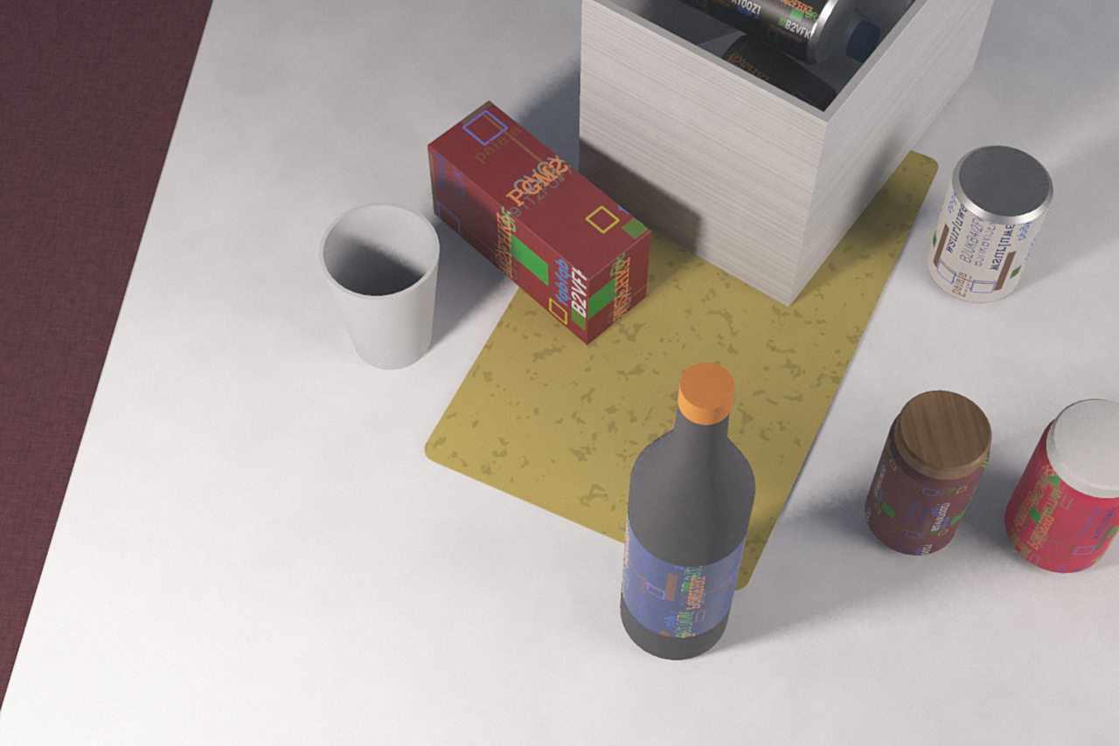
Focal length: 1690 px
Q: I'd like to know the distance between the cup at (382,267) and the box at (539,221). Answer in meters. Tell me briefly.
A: Around 0.13 metres.
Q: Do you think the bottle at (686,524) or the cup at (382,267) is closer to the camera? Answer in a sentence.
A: That's the bottle.
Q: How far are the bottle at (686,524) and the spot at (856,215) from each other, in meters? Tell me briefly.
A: Approximately 0.45 metres.
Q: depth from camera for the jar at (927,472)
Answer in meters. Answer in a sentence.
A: I'd say 1.10 metres.
